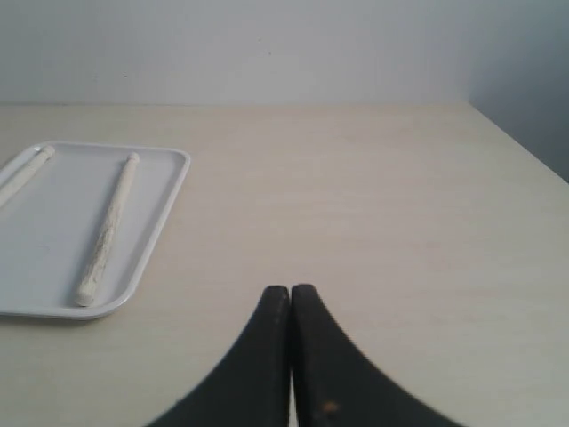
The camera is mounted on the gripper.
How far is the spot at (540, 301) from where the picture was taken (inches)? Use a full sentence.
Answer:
From the lens, the spot at (540, 301) is about 14.5 in away.
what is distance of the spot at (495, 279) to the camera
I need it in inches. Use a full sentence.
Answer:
The estimated depth of the spot at (495, 279) from the camera is 15.2 in.
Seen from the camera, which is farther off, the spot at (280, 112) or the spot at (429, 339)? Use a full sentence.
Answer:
Between the spot at (280, 112) and the spot at (429, 339), the object deeper in the scene is the spot at (280, 112).
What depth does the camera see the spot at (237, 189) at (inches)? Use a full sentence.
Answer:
Relative to the camera, the spot at (237, 189) sits at a depth of 19.0 in.
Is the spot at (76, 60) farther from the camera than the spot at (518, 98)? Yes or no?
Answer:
No.
